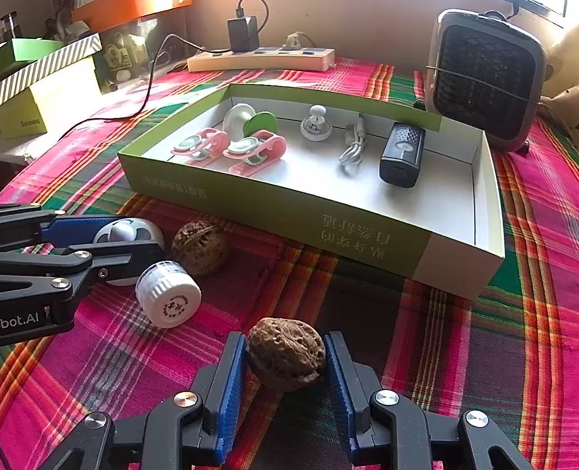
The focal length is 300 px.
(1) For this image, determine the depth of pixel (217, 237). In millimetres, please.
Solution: roughly 148 mm
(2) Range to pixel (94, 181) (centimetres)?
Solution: roughly 23.4 cm
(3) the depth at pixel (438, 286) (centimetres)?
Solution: roughly 13.9 cm
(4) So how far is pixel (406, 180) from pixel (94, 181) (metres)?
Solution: roughly 0.258 m
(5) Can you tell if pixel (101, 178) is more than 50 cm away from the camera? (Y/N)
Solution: N
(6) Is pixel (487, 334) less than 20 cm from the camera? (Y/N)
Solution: Y
